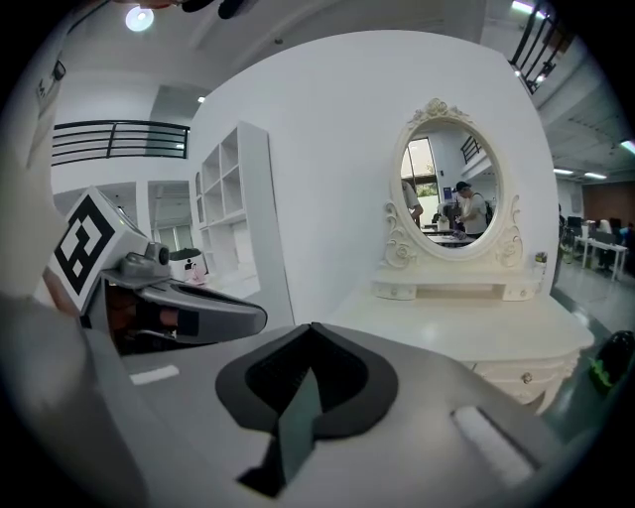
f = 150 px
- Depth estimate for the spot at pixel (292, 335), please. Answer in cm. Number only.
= 8.5
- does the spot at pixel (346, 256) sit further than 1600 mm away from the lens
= no
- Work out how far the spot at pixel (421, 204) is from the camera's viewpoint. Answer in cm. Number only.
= 55.4
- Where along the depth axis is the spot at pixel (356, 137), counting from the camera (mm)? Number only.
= 625
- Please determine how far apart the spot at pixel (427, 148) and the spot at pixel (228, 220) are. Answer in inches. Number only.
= 52.6
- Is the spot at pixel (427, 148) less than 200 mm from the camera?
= no
